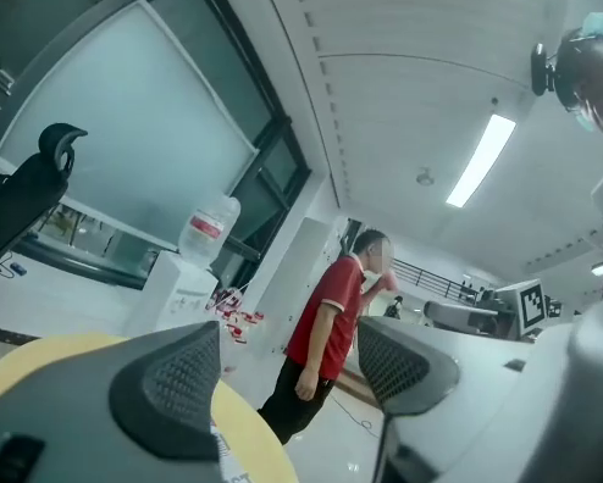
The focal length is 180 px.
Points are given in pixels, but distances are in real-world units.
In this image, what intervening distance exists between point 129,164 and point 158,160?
198mm

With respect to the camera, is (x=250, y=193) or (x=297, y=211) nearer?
(x=250, y=193)

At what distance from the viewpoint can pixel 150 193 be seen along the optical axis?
1035 millimetres

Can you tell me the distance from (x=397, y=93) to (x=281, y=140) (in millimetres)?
1409

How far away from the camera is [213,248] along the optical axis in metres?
1.00

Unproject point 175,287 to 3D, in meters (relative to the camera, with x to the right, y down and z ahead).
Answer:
(-0.645, 0.244, 0.814)

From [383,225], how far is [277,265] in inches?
91.78

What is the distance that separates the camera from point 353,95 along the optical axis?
1.55 m

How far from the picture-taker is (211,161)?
4.518 feet

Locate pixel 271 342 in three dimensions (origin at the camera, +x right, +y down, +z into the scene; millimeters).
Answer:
(-331, 1172, 1978)

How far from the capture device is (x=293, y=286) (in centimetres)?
216.6

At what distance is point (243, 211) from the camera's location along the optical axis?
206.1cm

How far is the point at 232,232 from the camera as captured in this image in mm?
2156

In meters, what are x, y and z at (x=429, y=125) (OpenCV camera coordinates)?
(1.273, -1.118, 1.435)

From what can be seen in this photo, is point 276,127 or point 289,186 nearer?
point 276,127

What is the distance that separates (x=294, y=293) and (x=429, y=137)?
7.433ft

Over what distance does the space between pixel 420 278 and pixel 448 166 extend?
316.80 inches

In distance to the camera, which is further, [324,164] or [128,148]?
[324,164]

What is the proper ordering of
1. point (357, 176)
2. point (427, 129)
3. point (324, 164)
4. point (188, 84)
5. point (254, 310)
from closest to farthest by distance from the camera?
1. point (188, 84)
2. point (427, 129)
3. point (254, 310)
4. point (324, 164)
5. point (357, 176)

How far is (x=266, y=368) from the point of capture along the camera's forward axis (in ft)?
6.35

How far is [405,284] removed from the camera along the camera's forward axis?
8.22m

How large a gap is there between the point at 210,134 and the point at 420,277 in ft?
32.26

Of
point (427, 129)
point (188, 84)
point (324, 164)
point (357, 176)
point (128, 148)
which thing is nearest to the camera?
point (128, 148)
